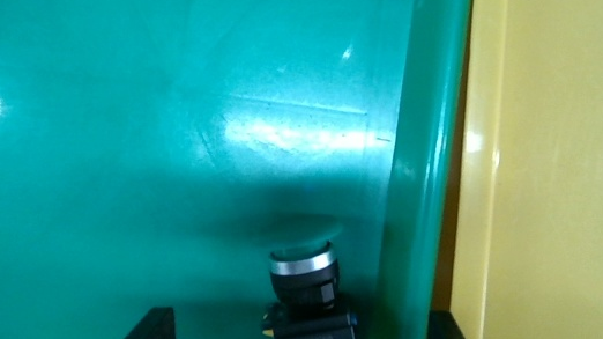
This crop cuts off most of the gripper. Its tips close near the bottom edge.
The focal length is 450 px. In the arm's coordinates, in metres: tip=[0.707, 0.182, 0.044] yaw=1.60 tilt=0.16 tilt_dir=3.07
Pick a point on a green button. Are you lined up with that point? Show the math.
Green button: at (315, 332)
Where the gripper would land: (308, 307)
Error right in the picture ≈ 0.003 m
Error up in the picture ≈ -0.009 m
Picture right, in the arm's axes = (cos(yaw), sin(yaw)) = (cos(1.60), sin(1.60)) = (-0.029, 1.000)
Picture up, in the arm's axes = (-sin(yaw), cos(yaw)) = (-1.000, -0.029)
Move = error right × picture right + error up × picture up = 0.003 × (-0.029, 1.000) + (-0.009) × (-1.000, -0.029) = (0.009, 0.003) m
New position = tip + move = (0.707, 0.182) + (0.009, 0.003) = (0.716, 0.185) m
Length of the move = √(0.009² + 0.003²) = 0.009 m
Lined up (within 0.02 m)? 0.009 < 0.02, so yes
